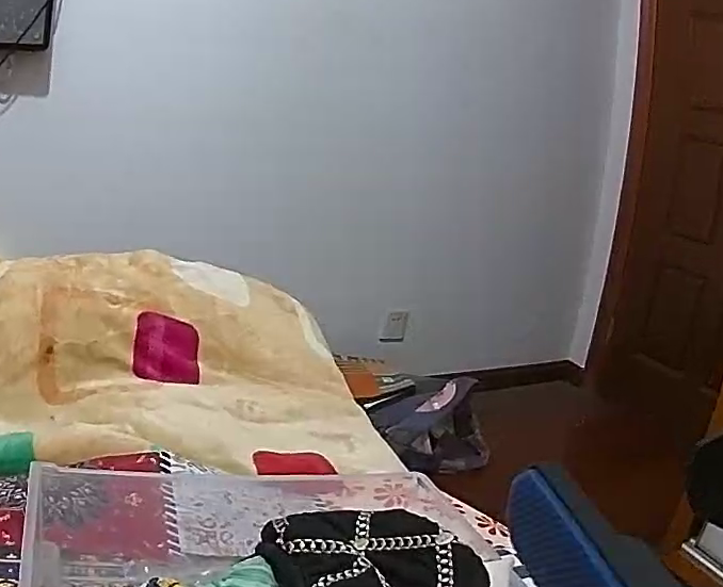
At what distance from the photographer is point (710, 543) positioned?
4.124 feet

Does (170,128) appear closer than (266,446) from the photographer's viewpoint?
No

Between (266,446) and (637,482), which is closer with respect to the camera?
(266,446)

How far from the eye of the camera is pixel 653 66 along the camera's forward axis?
207.3cm

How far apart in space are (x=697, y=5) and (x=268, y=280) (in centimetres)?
169.1

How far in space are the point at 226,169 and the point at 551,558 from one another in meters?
1.579

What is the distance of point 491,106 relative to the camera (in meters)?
1.942

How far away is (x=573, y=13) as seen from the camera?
2.011 meters

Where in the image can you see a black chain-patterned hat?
[373, 580]

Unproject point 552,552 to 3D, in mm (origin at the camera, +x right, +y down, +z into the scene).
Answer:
(32, 41, 98)

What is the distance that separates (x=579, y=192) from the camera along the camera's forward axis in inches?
88.37

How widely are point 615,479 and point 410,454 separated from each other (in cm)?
70.6

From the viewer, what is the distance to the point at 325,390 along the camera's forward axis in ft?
2.832

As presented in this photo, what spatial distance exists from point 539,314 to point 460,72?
36.27 inches

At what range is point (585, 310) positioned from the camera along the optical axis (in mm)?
2410

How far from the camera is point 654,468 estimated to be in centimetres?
188.4

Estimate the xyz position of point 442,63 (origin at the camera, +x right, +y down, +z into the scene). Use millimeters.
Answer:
(249, -658, 1809)

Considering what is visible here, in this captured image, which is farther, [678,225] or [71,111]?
[678,225]
